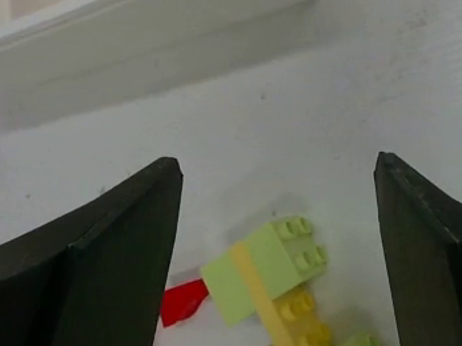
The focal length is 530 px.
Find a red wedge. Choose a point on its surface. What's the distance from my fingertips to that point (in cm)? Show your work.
Where the fingertips would meet: pixel (276, 166), depth ≈ 14.9 cm
Red wedge: pixel (181, 304), depth ≈ 28.0 cm
Ahead = object depth − fingertip depth = 28.0 − 14.9 = 13.1 cm
Right of the fingertips ≈ -5.6 cm
Down from the fingertips ≈ 9.1 cm
Straight-line distance = √(ahead² + right² + down²) = √(13.1² + (-5.6)² + 9.1²) = 16.9 cm
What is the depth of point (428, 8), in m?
0.255
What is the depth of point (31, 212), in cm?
35.9
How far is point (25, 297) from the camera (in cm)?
6.6
